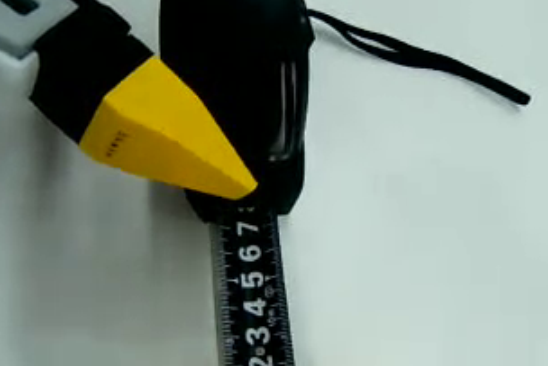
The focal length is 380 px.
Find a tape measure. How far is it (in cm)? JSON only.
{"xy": [255, 341], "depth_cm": 11.7}
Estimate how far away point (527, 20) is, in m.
0.221
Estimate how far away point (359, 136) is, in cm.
17.0
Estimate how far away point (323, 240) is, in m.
0.149
